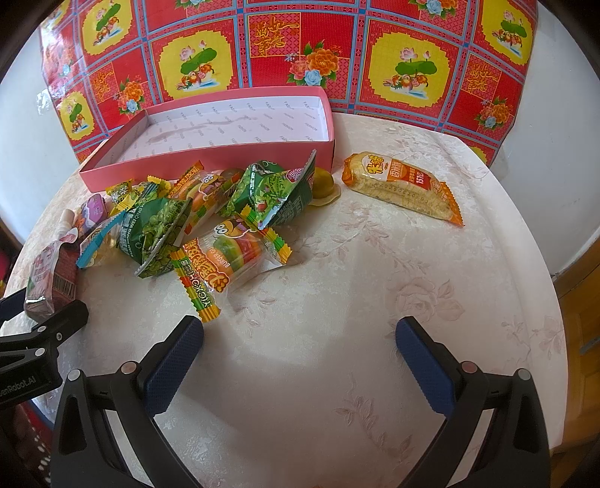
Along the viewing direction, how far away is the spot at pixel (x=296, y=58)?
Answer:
In camera coordinates, the spot at pixel (x=296, y=58) has a depth of 0.217 m.
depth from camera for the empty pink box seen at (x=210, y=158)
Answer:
As far as I can tell, the empty pink box seen at (x=210, y=158) is 0.163 m from the camera.
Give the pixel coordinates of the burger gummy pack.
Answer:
(x=228, y=258)
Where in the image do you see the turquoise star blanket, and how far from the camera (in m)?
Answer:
There isn't a turquoise star blanket in this view.
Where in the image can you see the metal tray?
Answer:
I can't find the metal tray in this picture.
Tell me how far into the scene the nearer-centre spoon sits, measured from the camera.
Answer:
I don't see the nearer-centre spoon anywhere in the frame.
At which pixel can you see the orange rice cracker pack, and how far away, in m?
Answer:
(x=401, y=187), 0.151 m
